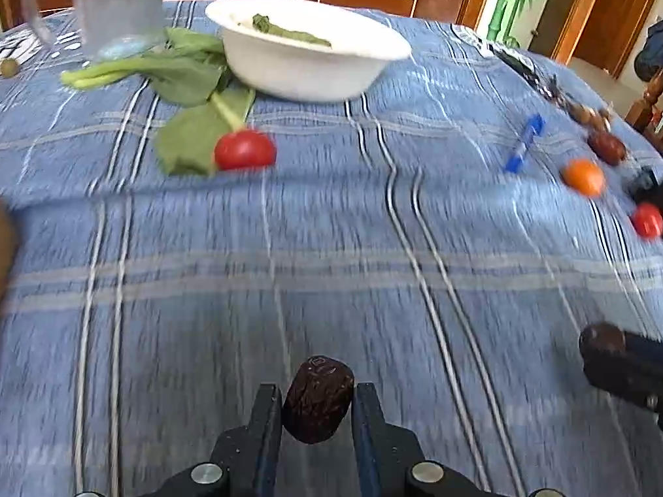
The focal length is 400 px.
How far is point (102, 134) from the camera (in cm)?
21.9
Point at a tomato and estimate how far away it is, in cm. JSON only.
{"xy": [245, 149], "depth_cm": 19.5}
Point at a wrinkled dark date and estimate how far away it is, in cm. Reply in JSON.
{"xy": [319, 400], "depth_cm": 11.3}
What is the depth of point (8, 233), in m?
0.16
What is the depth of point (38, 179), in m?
0.19
